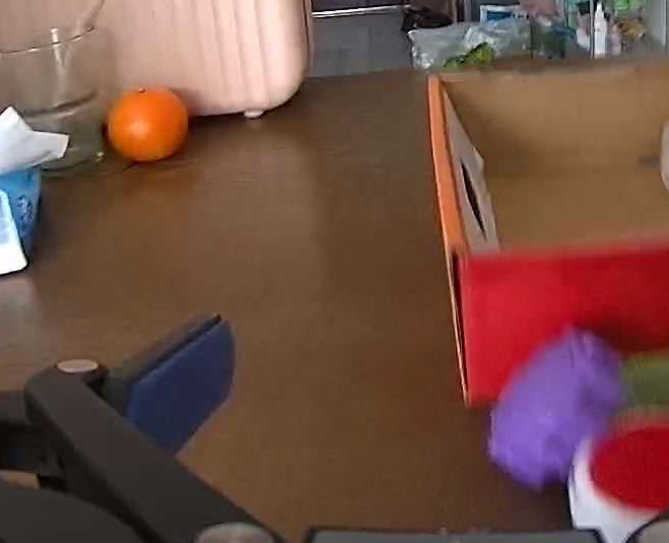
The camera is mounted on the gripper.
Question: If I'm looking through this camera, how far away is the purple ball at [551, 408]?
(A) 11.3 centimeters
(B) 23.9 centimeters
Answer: B

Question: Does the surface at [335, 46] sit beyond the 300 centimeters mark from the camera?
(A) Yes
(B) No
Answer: A

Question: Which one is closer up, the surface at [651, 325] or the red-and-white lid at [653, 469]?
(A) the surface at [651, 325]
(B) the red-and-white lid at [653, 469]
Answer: B

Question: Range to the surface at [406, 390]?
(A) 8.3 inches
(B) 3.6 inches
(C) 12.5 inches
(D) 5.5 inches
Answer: C

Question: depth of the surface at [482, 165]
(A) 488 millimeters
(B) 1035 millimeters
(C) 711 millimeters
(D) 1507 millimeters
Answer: A

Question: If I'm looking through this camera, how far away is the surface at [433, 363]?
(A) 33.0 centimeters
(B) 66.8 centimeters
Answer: A

